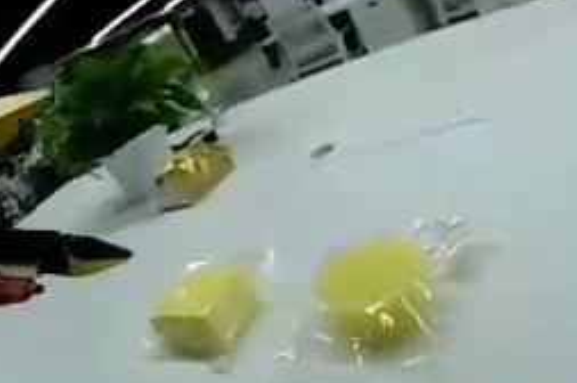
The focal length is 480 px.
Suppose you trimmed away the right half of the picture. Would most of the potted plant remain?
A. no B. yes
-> B
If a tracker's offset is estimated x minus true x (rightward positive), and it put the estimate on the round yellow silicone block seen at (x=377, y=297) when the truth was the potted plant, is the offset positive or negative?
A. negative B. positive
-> B
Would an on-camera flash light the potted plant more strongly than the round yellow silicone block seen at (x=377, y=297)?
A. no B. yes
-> A
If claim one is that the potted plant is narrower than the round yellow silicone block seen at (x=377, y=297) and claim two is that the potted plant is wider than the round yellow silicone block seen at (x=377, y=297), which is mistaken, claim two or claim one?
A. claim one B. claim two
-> A
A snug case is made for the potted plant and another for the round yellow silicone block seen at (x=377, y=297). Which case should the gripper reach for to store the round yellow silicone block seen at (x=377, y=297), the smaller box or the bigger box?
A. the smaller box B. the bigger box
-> A
